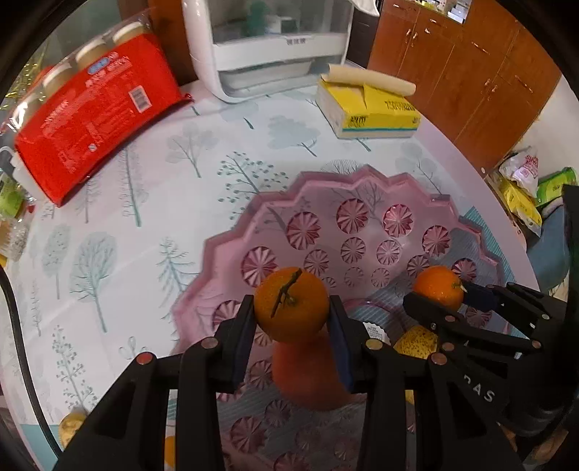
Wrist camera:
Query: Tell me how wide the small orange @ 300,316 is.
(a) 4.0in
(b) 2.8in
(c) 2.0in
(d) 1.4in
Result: d
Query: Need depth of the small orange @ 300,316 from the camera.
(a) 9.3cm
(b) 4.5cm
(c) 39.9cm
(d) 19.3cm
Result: a
